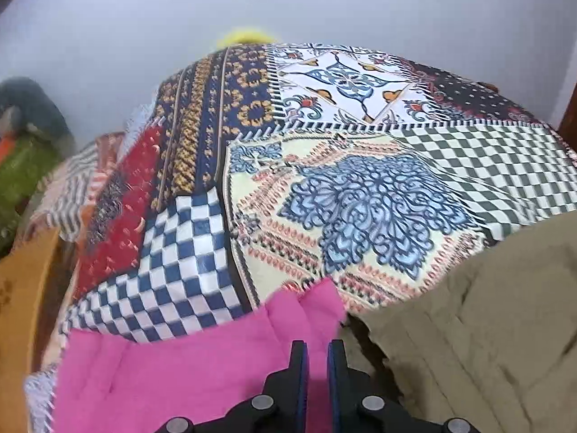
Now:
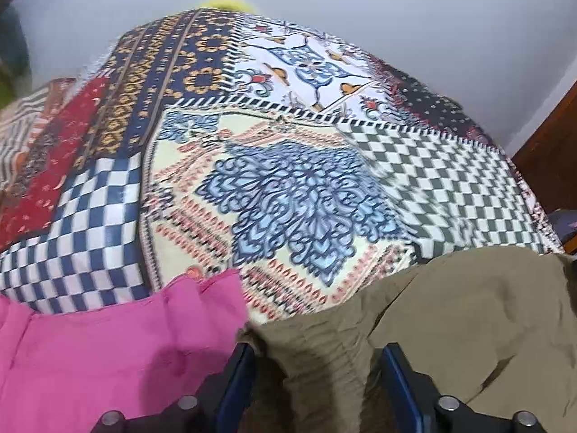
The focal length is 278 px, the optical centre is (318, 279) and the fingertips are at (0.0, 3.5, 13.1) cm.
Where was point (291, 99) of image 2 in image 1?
[341, 116]
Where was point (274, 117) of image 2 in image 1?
[331, 136]
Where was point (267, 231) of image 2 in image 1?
[352, 239]
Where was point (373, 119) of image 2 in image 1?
[421, 120]
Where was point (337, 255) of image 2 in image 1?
[418, 251]
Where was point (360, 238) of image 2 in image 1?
[436, 232]
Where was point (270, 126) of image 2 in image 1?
[330, 145]
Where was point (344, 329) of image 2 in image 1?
[435, 311]
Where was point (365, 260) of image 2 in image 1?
[444, 252]
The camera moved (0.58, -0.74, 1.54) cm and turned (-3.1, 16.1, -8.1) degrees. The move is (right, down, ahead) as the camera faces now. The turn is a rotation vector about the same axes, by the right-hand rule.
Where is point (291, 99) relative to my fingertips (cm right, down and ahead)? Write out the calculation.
Same point in image 1: (341, 116)
Lens distortion: too large to triangulate
Estimated depth ≈ 24.0 cm
Right of the camera ≈ -2.8 cm
Down from the camera ≈ -18.4 cm
From the fingertips = (right, down, depth) - fingertips = (-2.8, -18.4, 24.0) - (0.0, 3.5, 13.1) = (-2.8, -21.9, 10.9) cm
Would closing now pinch that exact spot? no
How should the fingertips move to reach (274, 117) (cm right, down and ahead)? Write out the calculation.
Same point in image 1: (331, 136)
Lens distortion: too large to triangulate
Estimated depth ≈ 22.5 cm
Right of the camera ≈ -4.1 cm
Down from the camera ≈ -15.0 cm
From the fingertips = (right, down, depth) - fingertips = (-4.1, -15.0, 22.5) - (0.0, 3.5, 13.1) = (-4.1, -18.5, 9.4) cm
Would closing now pinch that exact spot? no
